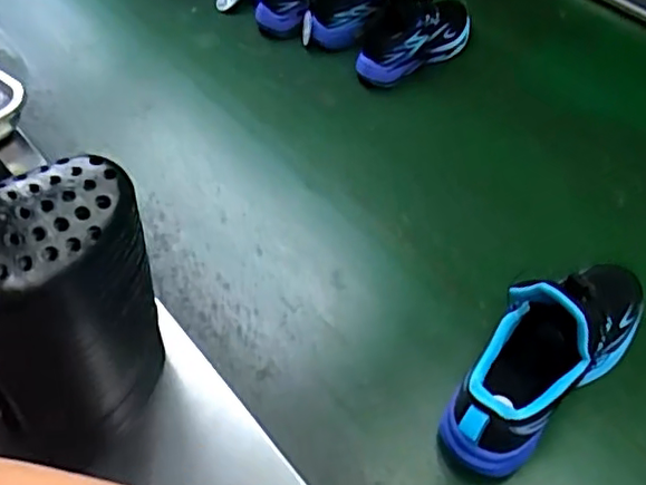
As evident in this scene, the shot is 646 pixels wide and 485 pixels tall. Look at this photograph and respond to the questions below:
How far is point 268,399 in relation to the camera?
0.644 m

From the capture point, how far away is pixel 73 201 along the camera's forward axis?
47.3 centimetres

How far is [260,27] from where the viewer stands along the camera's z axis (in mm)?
994

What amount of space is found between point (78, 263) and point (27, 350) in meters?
0.077

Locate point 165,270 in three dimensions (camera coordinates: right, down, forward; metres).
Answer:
(-0.173, 0.031, 0.746)

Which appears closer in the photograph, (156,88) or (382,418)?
(382,418)

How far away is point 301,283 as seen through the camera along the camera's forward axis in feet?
2.359

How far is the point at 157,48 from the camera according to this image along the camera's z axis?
1.029 metres

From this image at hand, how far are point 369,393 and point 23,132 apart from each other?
0.565 metres

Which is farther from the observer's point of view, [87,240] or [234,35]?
[234,35]

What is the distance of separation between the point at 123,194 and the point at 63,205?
0.043 m

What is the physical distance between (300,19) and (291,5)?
24mm

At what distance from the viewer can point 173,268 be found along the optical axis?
0.741m

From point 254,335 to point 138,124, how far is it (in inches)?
16.25

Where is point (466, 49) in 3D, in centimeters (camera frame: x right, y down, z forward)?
(20.4, -27.3, 94.8)

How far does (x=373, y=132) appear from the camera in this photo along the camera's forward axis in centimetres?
86.0

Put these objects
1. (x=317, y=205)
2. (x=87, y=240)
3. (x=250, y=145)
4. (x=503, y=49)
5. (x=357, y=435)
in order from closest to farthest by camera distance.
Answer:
(x=87, y=240)
(x=357, y=435)
(x=317, y=205)
(x=250, y=145)
(x=503, y=49)

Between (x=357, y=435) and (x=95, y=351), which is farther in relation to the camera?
(x=357, y=435)

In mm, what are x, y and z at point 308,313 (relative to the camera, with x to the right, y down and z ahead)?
(-15, 74, 698)

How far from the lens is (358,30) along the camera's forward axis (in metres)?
0.942

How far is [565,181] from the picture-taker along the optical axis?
815 mm

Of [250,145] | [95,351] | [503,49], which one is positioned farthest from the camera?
[503,49]

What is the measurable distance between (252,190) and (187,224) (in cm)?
8.6
